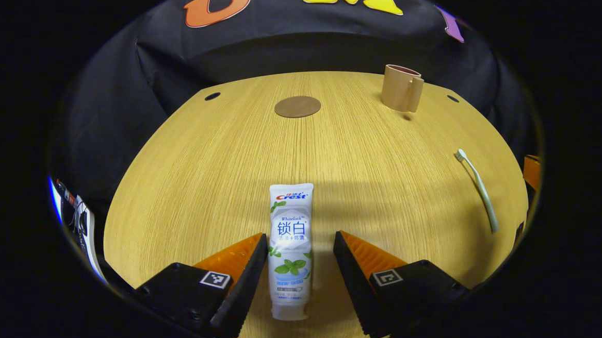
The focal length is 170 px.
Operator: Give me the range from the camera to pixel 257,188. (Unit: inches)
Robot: 7.1 in
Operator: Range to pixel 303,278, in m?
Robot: 0.101 m
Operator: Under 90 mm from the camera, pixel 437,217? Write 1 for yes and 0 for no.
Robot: 0
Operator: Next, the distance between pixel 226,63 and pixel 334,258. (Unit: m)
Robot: 0.767 m
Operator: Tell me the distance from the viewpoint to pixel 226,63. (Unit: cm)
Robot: 48.7 cm
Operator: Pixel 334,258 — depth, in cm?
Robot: 12.4 cm
